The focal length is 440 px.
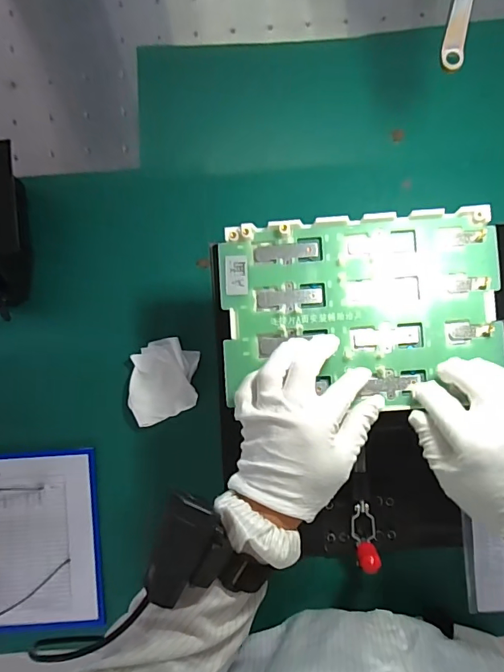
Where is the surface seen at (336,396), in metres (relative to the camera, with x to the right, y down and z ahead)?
(0.070, 0.050, 0.347)

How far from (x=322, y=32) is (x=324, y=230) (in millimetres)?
372

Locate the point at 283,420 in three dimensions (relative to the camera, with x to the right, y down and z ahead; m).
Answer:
(0.026, 0.066, 0.331)

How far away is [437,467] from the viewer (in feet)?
1.065

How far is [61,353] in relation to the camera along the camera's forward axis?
0.620 m

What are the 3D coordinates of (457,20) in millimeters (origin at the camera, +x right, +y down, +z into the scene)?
(165, -244, 368)

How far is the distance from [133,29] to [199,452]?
571 mm

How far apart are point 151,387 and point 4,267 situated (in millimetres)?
216

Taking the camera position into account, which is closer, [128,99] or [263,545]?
[263,545]

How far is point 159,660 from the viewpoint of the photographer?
0.949ft

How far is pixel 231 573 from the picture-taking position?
0.301m

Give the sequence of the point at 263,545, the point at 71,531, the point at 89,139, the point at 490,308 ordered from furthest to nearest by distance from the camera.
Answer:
the point at 89,139, the point at 71,531, the point at 490,308, the point at 263,545

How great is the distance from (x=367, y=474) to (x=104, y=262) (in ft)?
1.366

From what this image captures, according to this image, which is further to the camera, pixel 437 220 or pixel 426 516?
pixel 426 516

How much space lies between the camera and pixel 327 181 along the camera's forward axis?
2.025ft

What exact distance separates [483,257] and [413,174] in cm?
24.0

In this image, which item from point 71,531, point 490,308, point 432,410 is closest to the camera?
point 432,410

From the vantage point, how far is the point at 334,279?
40.5cm

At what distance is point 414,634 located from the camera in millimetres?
343

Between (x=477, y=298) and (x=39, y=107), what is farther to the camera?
(x=39, y=107)

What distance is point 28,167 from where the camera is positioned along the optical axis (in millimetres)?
661

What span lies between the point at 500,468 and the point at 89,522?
0.496 metres

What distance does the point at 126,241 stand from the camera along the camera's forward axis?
0.600 m
